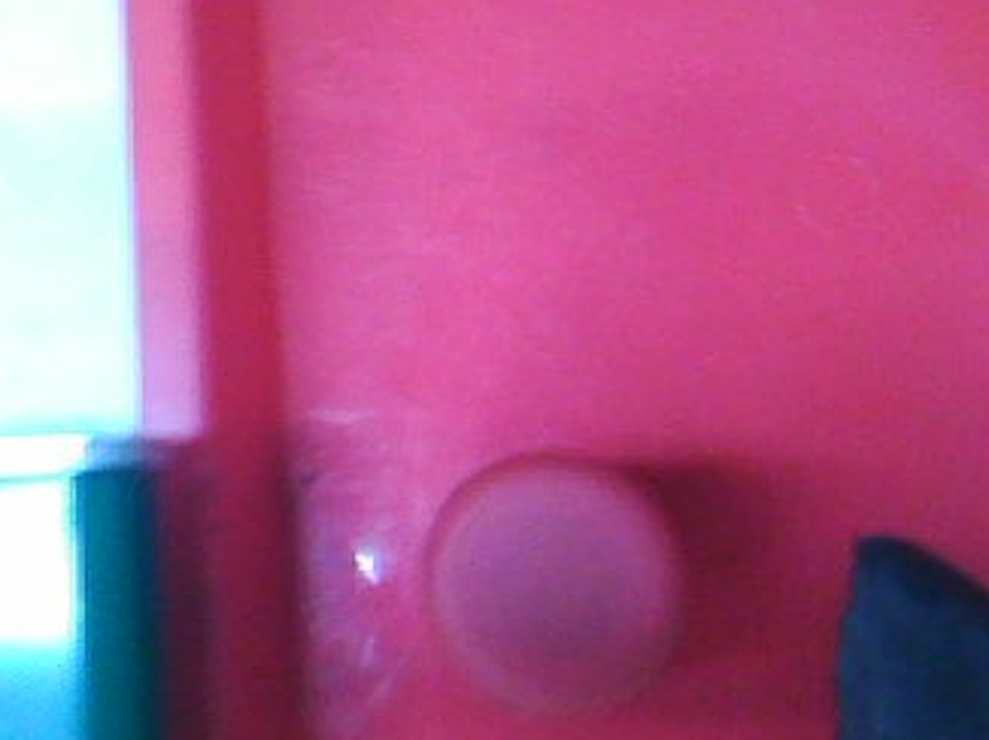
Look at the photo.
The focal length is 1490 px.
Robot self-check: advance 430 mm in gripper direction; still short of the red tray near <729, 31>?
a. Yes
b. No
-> b
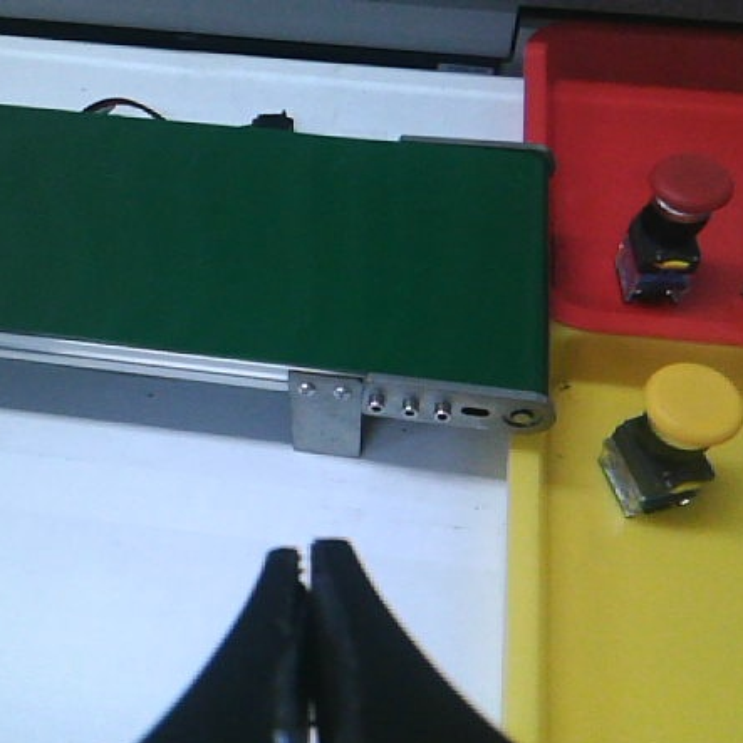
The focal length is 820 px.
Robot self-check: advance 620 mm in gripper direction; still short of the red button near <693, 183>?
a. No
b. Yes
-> a
